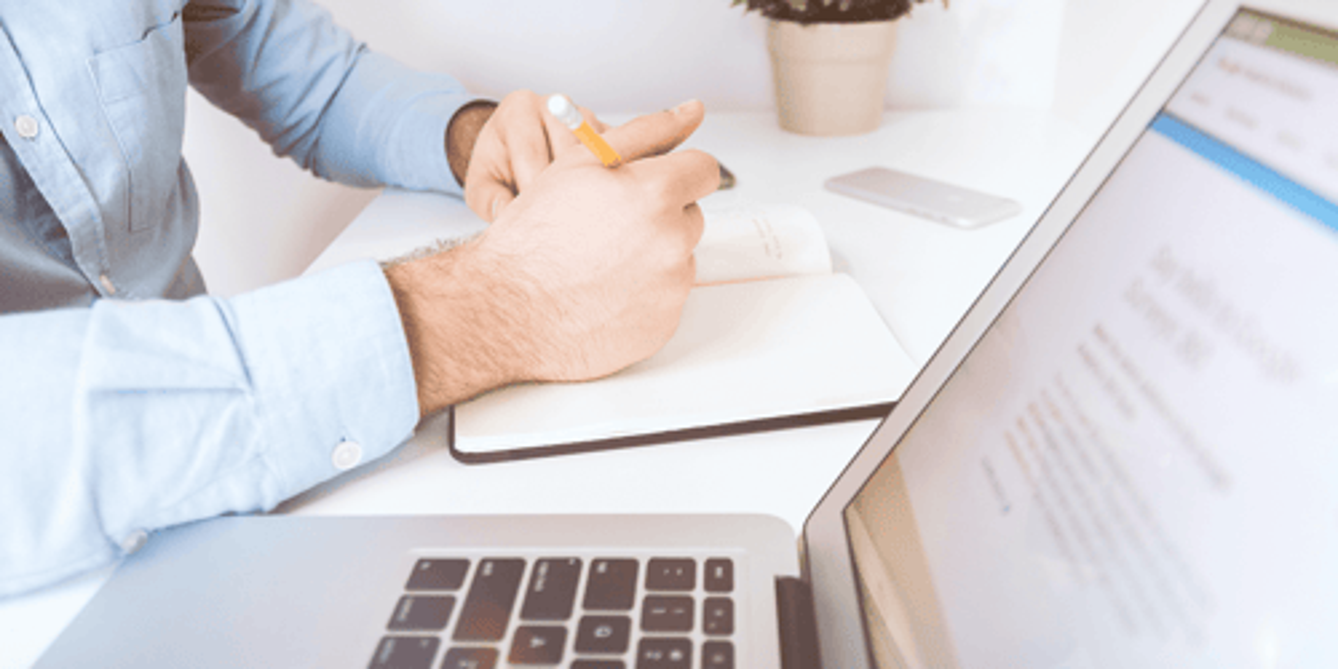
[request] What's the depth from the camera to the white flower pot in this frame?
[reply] Approx. 701mm
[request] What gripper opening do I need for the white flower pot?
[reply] Approx. 85mm
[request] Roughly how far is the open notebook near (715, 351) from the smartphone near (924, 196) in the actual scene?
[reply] Approx. 242mm
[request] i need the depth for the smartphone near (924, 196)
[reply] Approx. 566mm
